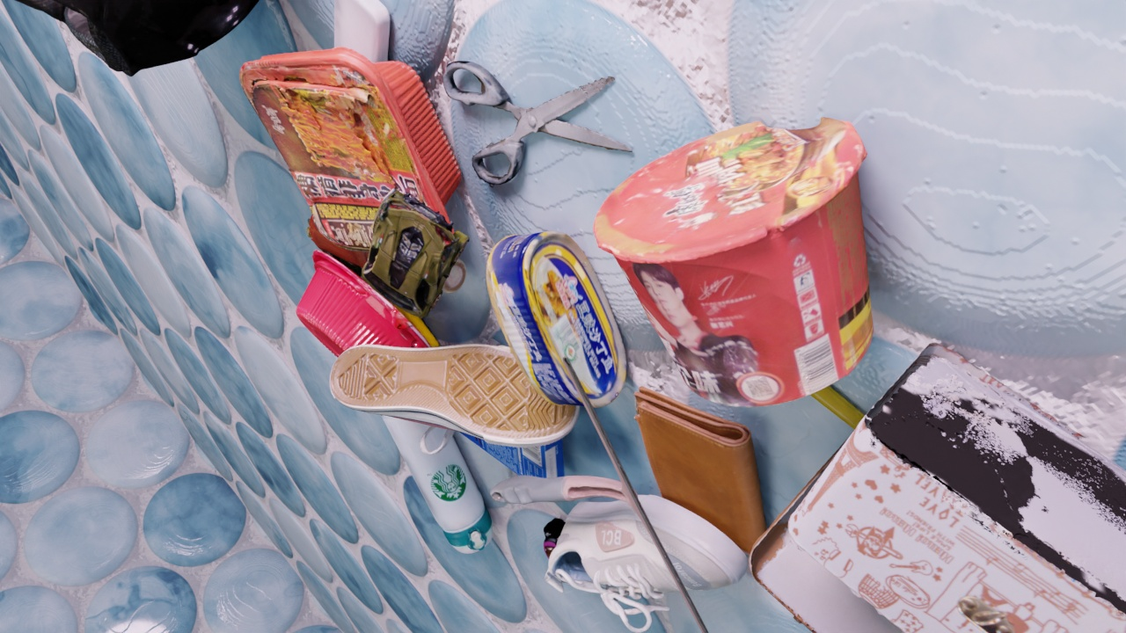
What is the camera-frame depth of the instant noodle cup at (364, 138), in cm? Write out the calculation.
Opposite edges: (271, 54), (367, 251)
Physical span parallel to the image plane ≈ 18.0 cm
Apparent span = √((367 − 271)² + (251 − 54)²) = 219 px
Focal length ≈ 810 px
Depth = focal length × physical span ÷ apparent span = 810 × 18.0 ÷ 219 = 66.6 cm
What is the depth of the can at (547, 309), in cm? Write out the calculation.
Opposite edges: (518, 234), (595, 406)
Physical span parallel to the image plane ≈ 14.7 cm
Apparent span = √((595 − 518)² + (406 − 234)²) = 188 px
Depth = focal length × physical span ÷ apparent span = 810 × 14.7 ÷ 188 = 63.3 cm
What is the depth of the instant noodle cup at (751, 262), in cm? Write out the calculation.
Opposite edges: (738, 125), (736, 406)
Physical span parallel to the image plane ≈ 14.9 cm
Apparent span = √((738 − 736)² + (406 − 125)²) = 281 px
Depth = focal length × physical span ÷ apparent span = 810 × 14.9 ÷ 281 = 43.0 cm
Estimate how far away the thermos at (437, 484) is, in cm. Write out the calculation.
Opposite edges: (407, 420), (475, 552)
Physical span parallel to the image plane ≈ 18.3 cm
Apparent span = √((475 − 407)² + (552 − 420)²) = 148 px
Depth = focal length × physical span ÷ apparent span = 810 × 18.3 ÷ 148 = 100.2 cm
